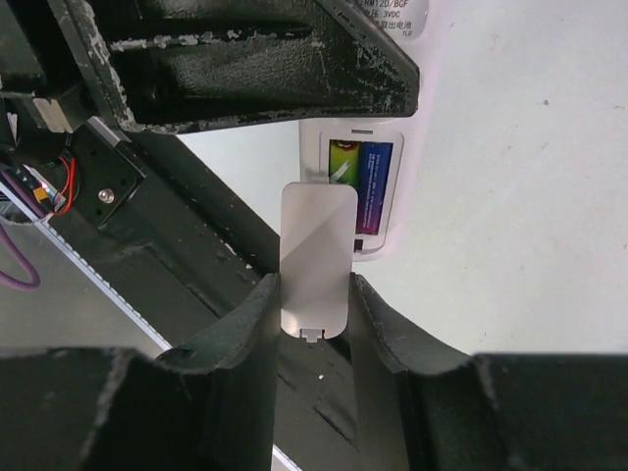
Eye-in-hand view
Which has the larger depth value, the spot at pixel [40, 226] or the spot at pixel [522, 80]? Answer: the spot at pixel [40, 226]
When you look at this picture and think about how far things are from the camera, which would you say is nearer, the spot at pixel [154, 90] or the spot at pixel [193, 255]? Answer: the spot at pixel [154, 90]
Give me the range from the camera to the spot at pixel [420, 262]. Answer: 36.6 cm
How far is the spot at pixel [420, 262] to the spot at pixel [522, 80]? Answer: 18.0 cm
